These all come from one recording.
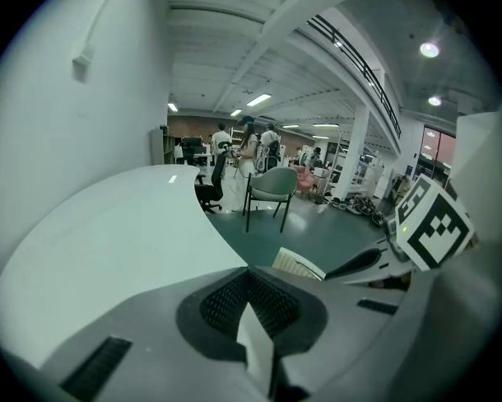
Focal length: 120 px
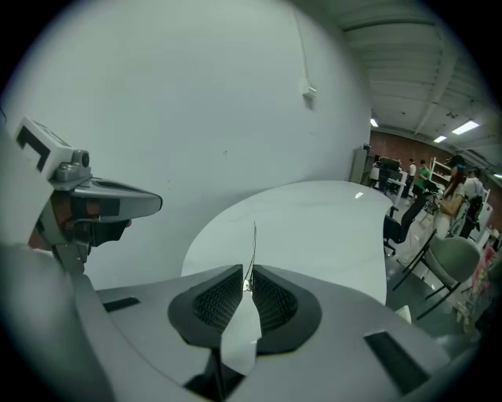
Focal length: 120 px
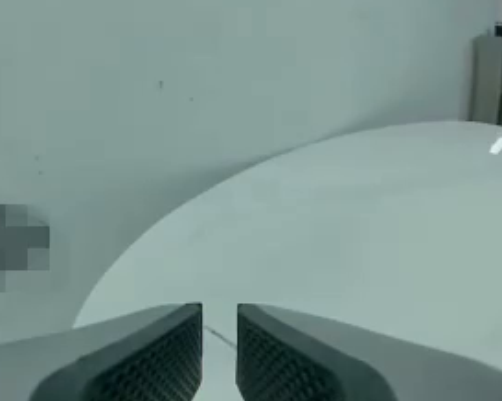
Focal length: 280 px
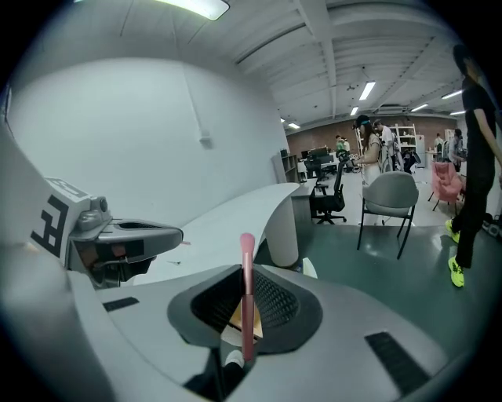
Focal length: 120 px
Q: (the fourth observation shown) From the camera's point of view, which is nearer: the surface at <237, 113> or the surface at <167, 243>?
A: surface at <167, 243>
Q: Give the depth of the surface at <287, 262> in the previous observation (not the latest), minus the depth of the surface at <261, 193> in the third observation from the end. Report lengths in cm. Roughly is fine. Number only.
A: -23
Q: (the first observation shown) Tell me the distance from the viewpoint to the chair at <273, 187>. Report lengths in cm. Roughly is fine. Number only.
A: 111
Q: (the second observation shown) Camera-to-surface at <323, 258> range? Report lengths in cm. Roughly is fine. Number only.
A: 25
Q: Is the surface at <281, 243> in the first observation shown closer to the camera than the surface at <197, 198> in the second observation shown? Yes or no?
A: No.
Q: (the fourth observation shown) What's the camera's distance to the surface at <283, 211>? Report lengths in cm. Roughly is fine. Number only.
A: 85
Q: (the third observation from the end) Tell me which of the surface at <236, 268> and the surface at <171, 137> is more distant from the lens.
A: surface at <171, 137>
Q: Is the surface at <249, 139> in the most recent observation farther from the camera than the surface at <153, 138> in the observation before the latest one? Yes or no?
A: Yes.
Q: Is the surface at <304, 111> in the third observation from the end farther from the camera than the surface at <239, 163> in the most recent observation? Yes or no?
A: No.
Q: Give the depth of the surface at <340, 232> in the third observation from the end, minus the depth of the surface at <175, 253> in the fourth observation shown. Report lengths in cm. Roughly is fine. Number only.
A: -12
